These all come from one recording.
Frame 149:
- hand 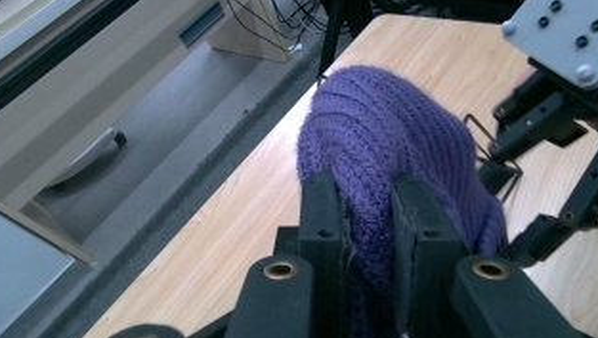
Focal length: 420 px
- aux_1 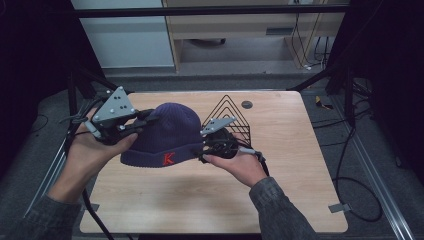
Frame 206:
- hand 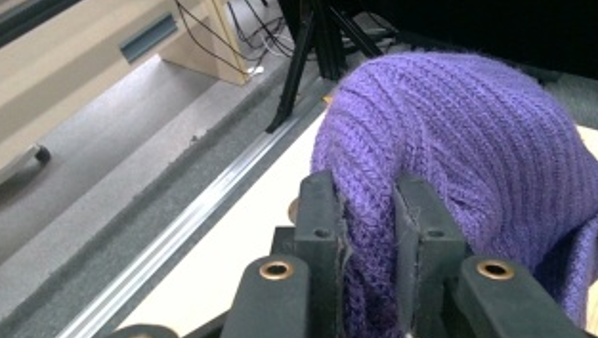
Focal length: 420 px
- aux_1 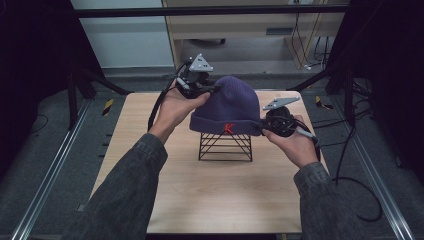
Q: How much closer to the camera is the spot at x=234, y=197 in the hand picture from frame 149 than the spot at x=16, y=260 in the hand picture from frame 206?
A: 737 mm
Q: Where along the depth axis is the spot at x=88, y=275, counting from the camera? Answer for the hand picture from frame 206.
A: Roughly 1229 mm
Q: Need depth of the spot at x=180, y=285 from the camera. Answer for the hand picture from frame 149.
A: Roughly 532 mm
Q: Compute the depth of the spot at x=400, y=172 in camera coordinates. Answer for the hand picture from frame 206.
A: Roughly 101 mm
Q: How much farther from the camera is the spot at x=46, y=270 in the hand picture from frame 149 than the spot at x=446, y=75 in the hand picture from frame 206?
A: 1267 mm
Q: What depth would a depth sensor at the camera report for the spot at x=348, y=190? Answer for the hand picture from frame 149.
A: Roughly 98 mm
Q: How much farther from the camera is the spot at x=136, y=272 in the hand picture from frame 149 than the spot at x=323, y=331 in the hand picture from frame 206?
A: 1308 mm
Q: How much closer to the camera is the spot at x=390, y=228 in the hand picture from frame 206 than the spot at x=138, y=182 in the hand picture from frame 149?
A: 1594 mm
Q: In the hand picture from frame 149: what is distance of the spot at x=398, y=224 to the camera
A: Roughly 89 mm
